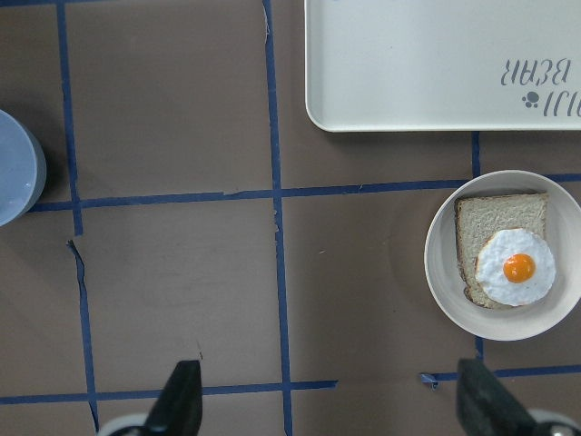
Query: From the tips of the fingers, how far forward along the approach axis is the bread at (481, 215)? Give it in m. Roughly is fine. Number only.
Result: 0.33
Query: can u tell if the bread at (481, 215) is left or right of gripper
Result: right
